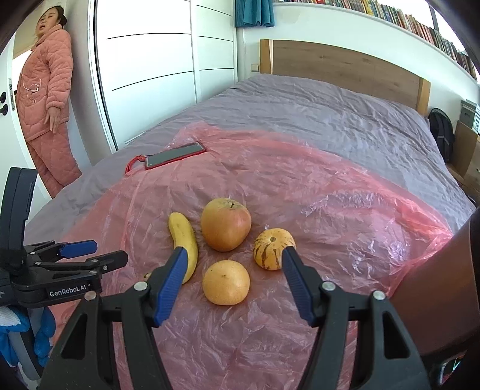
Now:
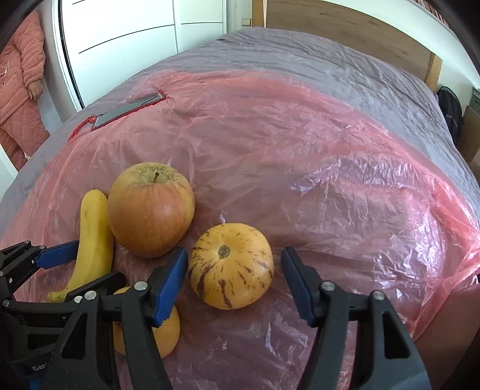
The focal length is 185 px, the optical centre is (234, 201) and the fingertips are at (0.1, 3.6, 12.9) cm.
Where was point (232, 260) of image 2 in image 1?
[277, 241]
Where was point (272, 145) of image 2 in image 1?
[289, 189]
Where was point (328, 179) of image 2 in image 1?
[321, 207]
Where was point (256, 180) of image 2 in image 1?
[282, 209]
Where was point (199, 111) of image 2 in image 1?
[240, 165]
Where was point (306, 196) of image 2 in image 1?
[308, 216]
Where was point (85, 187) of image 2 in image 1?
[164, 210]
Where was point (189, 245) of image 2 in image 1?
[246, 244]
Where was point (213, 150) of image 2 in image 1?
[256, 193]
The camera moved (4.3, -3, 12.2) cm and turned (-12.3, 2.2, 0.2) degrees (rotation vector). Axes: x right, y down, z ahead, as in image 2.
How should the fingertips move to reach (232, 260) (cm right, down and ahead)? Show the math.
Match in image 1: (277, 241)
Lens distortion: small
Corrected for the turn = (277, 241) rotated by (12.3, -2.2, -0.2) degrees = (269, 200)
Parallax in y = 200 − 260 = -60 px
Pixels from centre = 200 − 201 = -1 px
Depth = (focal length × move down − pixels from centre × move ahead) / parallax = (185 × (-3) − (-1) × 12.2) / (-60) = (-555 − (-12.2)) / (-60) = -542.8 / (-60) = 9.0 cm
Right of the camera = (x − centre x) × depth / focal length = (232 − 234) × 9.0 / 185 = -0.1 cm
Down from the camera = (y − centre y) × depth / focal length = (260 − 201) × 9.0 / 185 = 2.9 cm
From the fingertips = (right, down, depth) − fingertips = (-0.1, 2.9, 9.0) − (0.1, 3.6, 12.9) = (-0.2, -0.7, -3.9) cm
Between the fingers? maybe
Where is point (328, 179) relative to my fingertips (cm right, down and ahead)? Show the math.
Match in image 1: (321, 207)
Lens distortion: too large to triangulate
Estimated depth ≈ 14.0 cm
Right of the camera ≈ 7.9 cm
Down from the camera ≈ -1.8 cm
From the fingertips = (right, down, depth) − fingertips = (7.9, -1.8, 14.0) − (0.1, 3.6, 12.9) = (7.8, -5.4, 1.1) cm
Between the fingers? no
